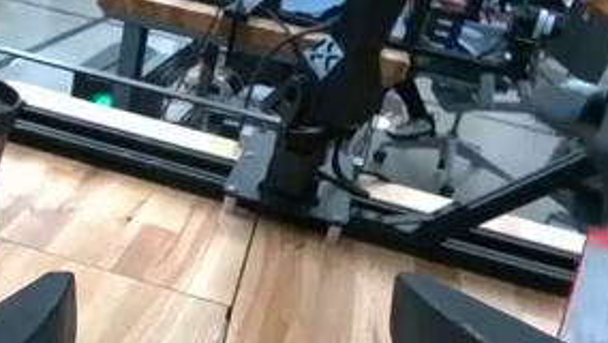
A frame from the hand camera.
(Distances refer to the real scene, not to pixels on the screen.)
the spot at [204, 296] → the spot at [491, 249] length:
33 cm
the spot at [546, 97] z-depth:
40 cm
the spot at [18, 329] range from camera:
8 cm
camera-to-spot at [33, 159] distance:
70 cm
the spot at [176, 206] depth value:
68 cm
distance camera to the spot at [300, 3]:
190 cm
the spot at [204, 296] distance from viewpoint:
55 cm
